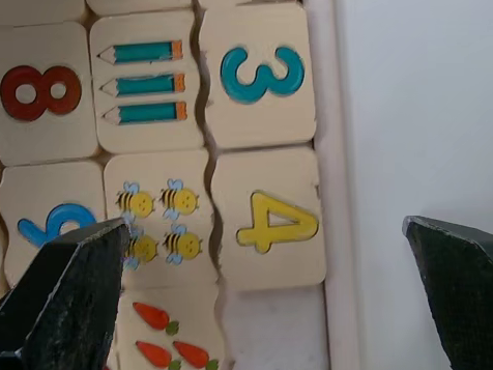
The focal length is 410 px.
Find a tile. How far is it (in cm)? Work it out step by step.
Location: (142, 61)
Opposite edges: (141, 15), (151, 150)
Size in the image = sqrt((151 - 141)^2 + (150 - 15)^2) = 135 px
True size ≈ 3.4 cm
Depth = focal length * true size / size in the image = 410 * 3.4 / 135 = 10.3 cm
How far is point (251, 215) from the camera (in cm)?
10.5
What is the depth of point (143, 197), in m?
0.10
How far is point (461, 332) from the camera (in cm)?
8.0
